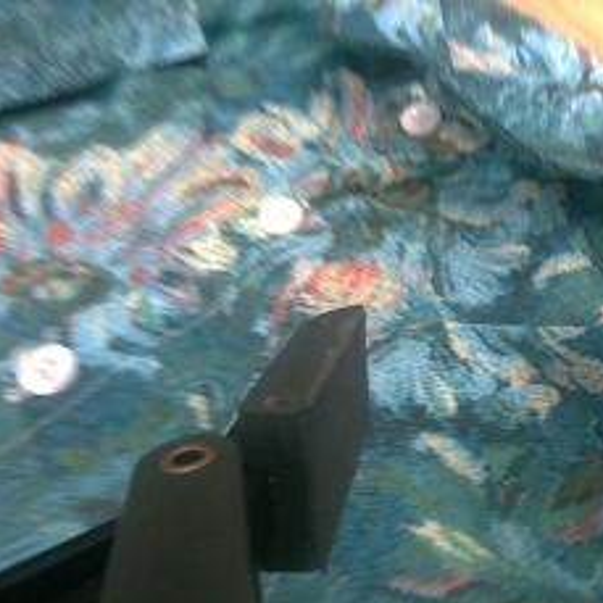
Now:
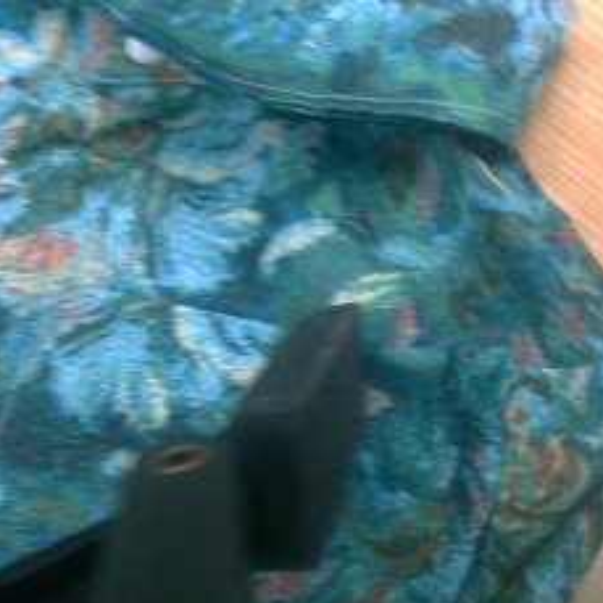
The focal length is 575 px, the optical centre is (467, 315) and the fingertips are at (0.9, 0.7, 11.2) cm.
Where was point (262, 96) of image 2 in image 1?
[553, 164]
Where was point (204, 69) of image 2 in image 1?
[511, 142]
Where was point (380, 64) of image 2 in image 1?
out of view
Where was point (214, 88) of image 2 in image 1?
[480, 156]
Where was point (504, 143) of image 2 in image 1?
out of view
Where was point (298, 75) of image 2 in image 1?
[564, 150]
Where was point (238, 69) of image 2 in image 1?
[525, 144]
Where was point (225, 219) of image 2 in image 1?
[497, 252]
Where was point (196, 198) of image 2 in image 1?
[472, 237]
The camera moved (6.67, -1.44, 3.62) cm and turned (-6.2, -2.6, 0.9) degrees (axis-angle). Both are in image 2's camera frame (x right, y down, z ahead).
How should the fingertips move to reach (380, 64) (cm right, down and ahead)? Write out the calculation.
In image 1: out of view, so can't triangulate
Depth by eye ≈ 11.8 cm
Right of the camera = (x − centre x) × depth / focal length = (380 − 467) × 11.8 / 575 = -1.8 cm
Down from the camera = (y − centre y) × depth / focal length = (64 − 315) × 11.8 / 575 = -5.2 cm
From the fingertips = (right, down, depth) − fingertips = (-1.8, -5.2, 11.8) − (0.9, 0.7, 11.2) = (-2.7, -5.9, 0.6) cm
Between the fingers? no
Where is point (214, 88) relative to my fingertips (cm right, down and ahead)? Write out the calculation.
In image 1: (480, 156)
Lens distortion: small
With the camera's turn undone = (480, 156) rotated by (6.2, 2.6, -0.9) degrees = (504, 86)
Shift in x = 504 − 214 = 290 px
Pixels from centre = 504 − 467 = 37 px
Depth = (focal length × move right − pixels from centre × move ahead) / shift = (575 × 6.67 − 37 × 3.62) / 290 = (3835.25 − 133.94) / 290 = 3701.31 / 290 = 12.8 cm
Right of the camera = (x − centre x) × depth / focal length = (214 − 467) × 12.8 / 575 = -5.6 cm
Down from the camera = (y − centre y) × depth / focal length = (88 − 315) × 12.8 / 575 = -5.1 cm
From the fingertips = (right, down, depth) − fingertips = (-5.6, -5.1, 12.8) − (0.9, 0.7, 11.2) = (-6.5, -5.8, 1.6) cm
Between the fingers? no
